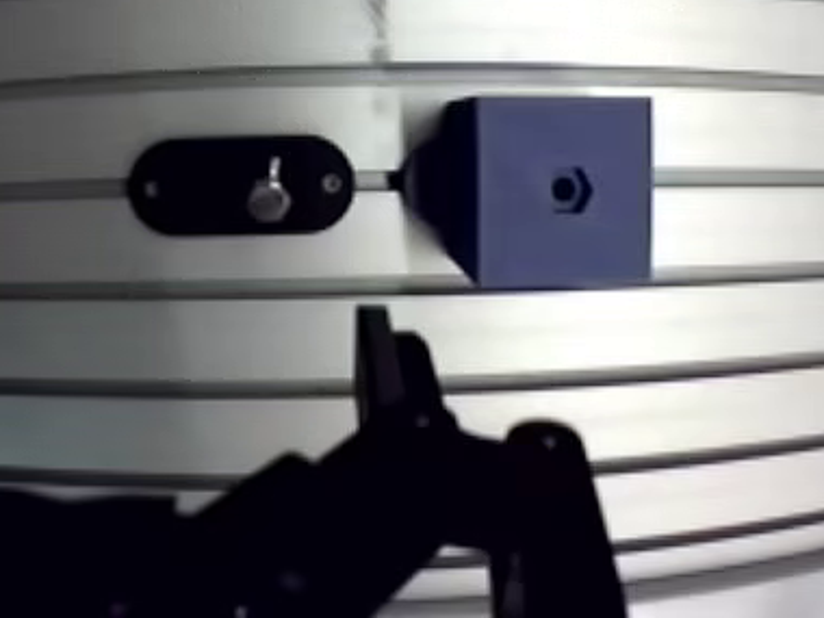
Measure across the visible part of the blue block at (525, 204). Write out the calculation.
Real size ≈ 7.4 cm
Edge pixels: (525, 98), (525, 287)
Size in the image = 287 - 98 = 189 px
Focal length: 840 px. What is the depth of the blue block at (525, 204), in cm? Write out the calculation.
Distance from the camera = focal length * real size / size in the image = 840 * 7.4 / 189 = 32.9 cm
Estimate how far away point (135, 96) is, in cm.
38.6
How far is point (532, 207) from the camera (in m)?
0.317
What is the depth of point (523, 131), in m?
0.314
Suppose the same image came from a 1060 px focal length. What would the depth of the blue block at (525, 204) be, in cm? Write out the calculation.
Distance from the camera = focal length * real size / size in the image = 1060 * 7.4 / 189 = 41.5 cm
